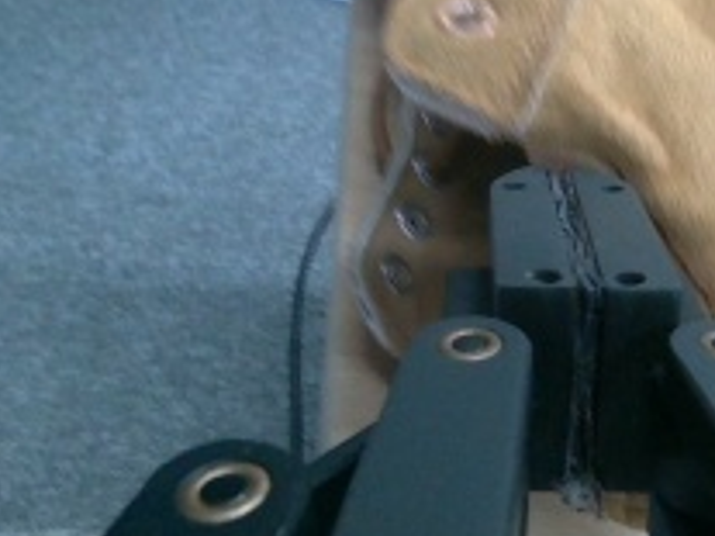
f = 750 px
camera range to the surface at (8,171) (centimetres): 99.3
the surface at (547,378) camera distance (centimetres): 8.5
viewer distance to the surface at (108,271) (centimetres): 92.7
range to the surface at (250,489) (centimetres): 6.4
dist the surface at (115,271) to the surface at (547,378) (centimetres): 89.2
